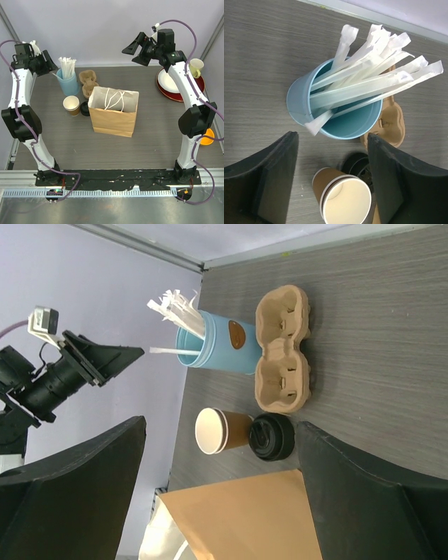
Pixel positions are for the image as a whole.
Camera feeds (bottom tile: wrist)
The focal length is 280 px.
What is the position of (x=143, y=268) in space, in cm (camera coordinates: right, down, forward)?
(-21.7, -33.1, 74.1)

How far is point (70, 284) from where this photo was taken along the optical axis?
2.139 ft

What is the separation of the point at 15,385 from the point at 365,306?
55.1 centimetres

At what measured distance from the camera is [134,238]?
0.691 metres

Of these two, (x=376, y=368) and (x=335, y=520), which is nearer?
(x=335, y=520)

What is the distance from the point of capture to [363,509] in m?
0.076

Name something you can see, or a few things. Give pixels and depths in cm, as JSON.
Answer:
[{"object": "cups", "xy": [225, 430], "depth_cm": 50.6}, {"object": "open kraft paper bag", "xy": [244, 520], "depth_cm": 32.0}, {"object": "moulded pulp cup carrier", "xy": [284, 349], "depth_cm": 45.8}]

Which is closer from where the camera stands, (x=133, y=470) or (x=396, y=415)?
(x=133, y=470)

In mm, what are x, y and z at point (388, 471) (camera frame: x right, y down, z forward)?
(45, 22, 76)

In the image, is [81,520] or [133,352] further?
[133,352]

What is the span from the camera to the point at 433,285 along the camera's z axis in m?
0.345

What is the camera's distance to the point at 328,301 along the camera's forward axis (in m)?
0.460

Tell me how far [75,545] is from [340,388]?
1.391ft

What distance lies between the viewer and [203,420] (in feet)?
1.797

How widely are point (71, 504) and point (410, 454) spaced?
40.0cm

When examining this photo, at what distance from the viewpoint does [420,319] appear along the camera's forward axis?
35.4 centimetres

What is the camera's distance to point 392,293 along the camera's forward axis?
382 millimetres

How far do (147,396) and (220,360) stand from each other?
401mm
